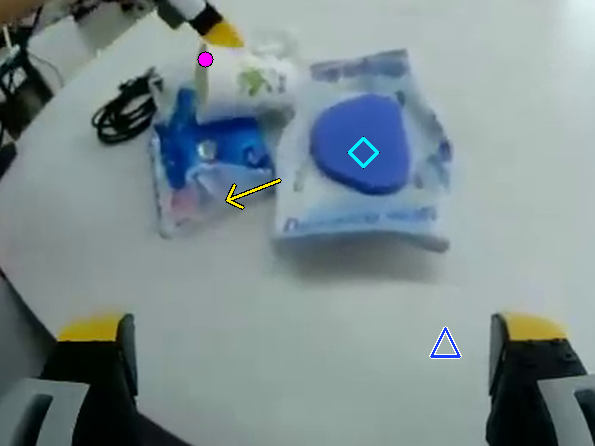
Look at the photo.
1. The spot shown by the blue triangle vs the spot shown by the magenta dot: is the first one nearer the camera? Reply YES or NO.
YES.
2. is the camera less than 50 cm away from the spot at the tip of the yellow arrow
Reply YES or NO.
YES.
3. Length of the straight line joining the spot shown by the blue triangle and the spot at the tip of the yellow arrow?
That's roughly 17.3 cm.
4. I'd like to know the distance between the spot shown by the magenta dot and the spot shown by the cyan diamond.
I'd say 14.3 cm.
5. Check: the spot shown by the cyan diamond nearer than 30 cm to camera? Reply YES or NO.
YES.
